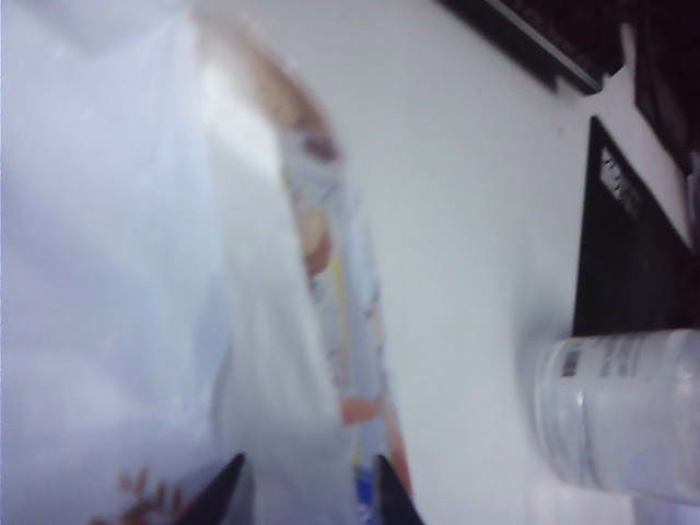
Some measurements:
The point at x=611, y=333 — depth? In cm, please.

35.6

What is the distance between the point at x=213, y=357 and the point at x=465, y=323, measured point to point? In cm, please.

13.6

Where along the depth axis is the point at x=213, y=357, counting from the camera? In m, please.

0.149

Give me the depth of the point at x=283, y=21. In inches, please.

7.9

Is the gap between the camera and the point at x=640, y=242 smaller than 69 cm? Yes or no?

Yes

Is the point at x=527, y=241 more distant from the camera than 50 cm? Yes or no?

No

